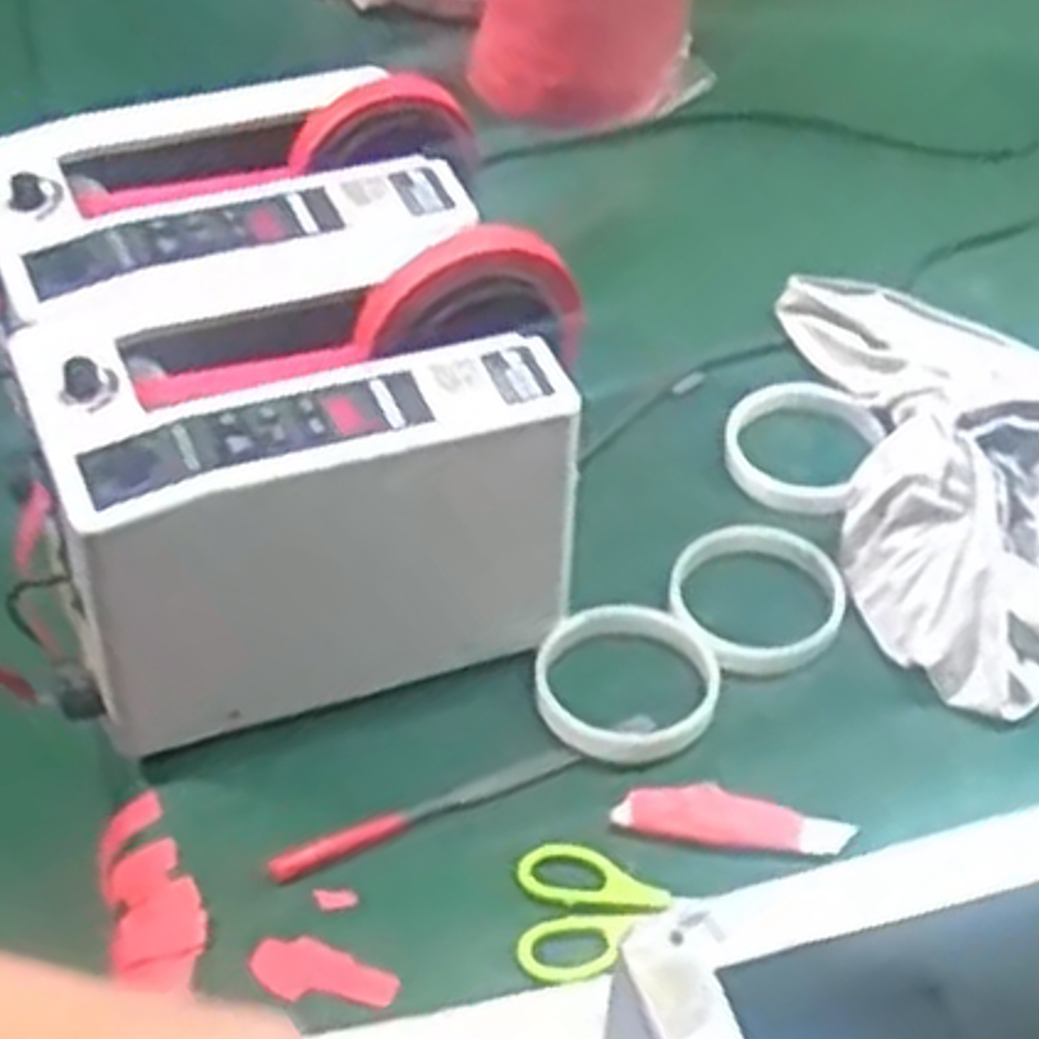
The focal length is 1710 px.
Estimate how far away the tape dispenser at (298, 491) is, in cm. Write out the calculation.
Opposite edges: (56, 538), (583, 409)
True size ≈ 23.9 cm
Size in pixels = √((583 − 56)² + (538 − 409)²) = 543 px
Depth = focal length × true size ÷ size in pixels = 1710 × 23.9 ÷ 543 = 75.3 cm
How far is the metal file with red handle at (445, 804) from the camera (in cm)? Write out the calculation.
Opposite edges: (267, 874), (577, 752)
True size ≈ 14.4 cm
Size in pixels = √((577 − 267)² + (874 − 752)²) = 333 px
Depth = focal length × true size ÷ size in pixels = 1710 × 14.4 ÷ 333 = 73.9 cm
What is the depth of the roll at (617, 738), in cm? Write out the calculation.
Opposite edges: (533, 683), (722, 683)
True size ≈ 8.6 cm
Size in pixels = 722 − 533 = 189 px
Depth = focal length × true size ÷ size in pixels = 1710 × 8.6 ÷ 189 = 77.8 cm
